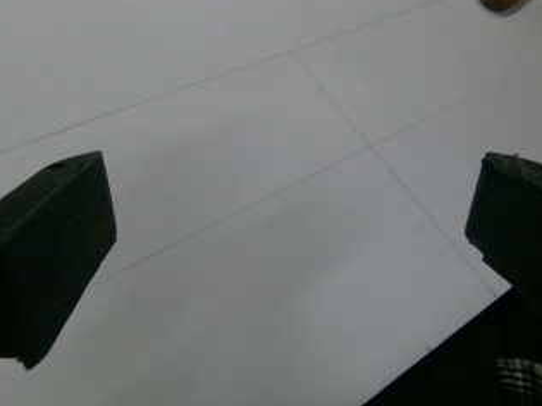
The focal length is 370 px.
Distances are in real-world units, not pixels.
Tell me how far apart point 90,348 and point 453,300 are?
6.96 inches

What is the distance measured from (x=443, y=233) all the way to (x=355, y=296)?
0.07 m

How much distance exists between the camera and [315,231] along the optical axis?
0.20 metres

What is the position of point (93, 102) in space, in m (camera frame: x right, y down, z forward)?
(-0.107, -0.061, 0.222)

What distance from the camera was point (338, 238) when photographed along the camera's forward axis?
0.20 m

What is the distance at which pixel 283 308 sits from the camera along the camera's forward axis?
180mm

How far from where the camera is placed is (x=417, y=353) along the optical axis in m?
0.18

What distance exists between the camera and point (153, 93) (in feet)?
0.76

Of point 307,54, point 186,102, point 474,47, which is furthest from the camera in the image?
point 474,47

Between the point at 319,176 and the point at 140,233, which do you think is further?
the point at 319,176

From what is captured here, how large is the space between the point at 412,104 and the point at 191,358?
0.687 ft

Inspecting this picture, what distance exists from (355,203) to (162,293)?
0.11 m

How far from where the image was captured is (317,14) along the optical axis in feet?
0.94

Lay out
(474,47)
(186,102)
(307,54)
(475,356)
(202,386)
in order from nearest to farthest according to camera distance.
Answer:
(202,386) → (475,356) → (186,102) → (307,54) → (474,47)

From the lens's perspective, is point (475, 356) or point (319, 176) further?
point (319, 176)

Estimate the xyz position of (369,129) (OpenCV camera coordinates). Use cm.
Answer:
(6.3, -4.7, 23.9)

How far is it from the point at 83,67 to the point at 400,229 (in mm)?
217

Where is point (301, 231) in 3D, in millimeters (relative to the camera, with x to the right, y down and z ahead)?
(17, 15, 201)

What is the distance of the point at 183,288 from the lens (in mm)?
179

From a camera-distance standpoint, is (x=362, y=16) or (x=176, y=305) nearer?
(x=176, y=305)

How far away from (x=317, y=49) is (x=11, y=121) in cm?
20.1

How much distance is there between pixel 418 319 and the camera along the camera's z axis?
0.19m

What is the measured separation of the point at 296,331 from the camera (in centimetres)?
17.6
